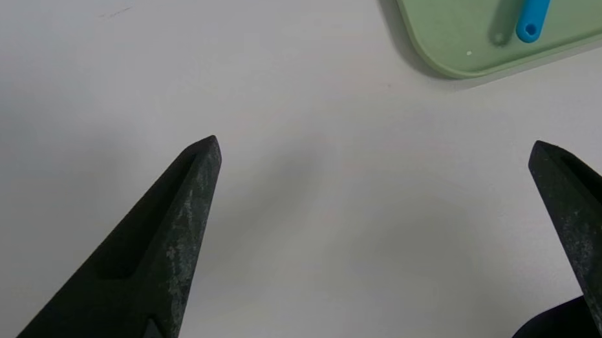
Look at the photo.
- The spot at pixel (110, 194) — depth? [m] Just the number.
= 0.226
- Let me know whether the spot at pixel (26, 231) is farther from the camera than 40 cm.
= No.
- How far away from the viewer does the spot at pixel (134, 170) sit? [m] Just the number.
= 0.227
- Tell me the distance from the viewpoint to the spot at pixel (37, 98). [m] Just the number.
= 0.228
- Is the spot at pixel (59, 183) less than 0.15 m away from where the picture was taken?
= No.
